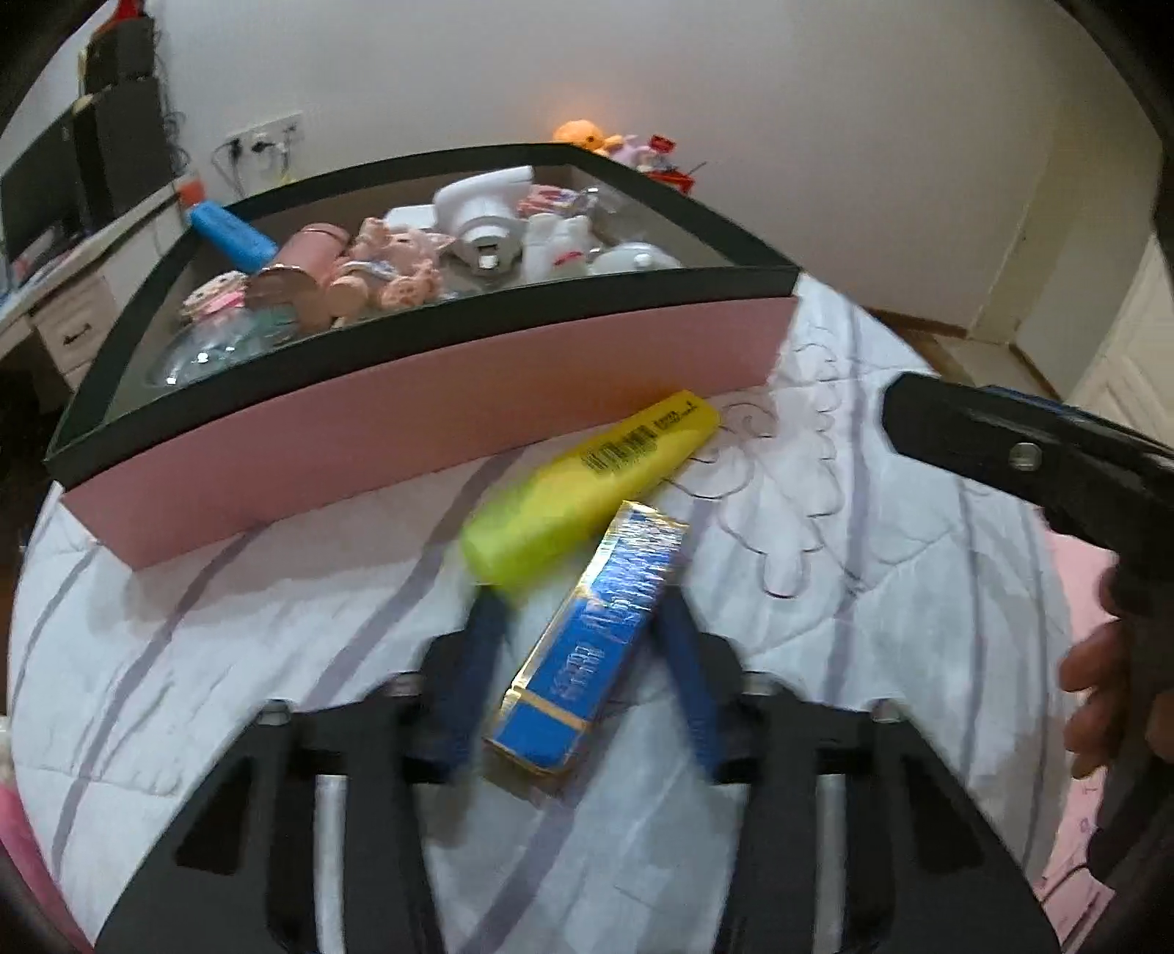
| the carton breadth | 0.8 in. |
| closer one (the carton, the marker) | The carton. |
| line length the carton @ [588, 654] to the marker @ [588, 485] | 1.9 in. |
